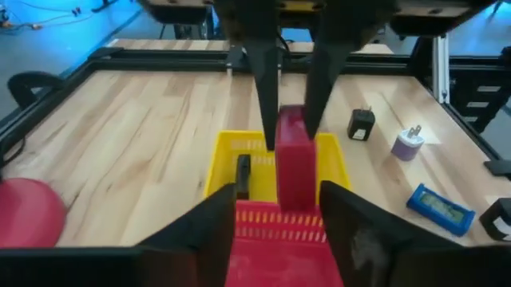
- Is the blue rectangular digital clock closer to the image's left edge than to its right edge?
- no
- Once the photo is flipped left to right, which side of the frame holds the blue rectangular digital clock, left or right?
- left
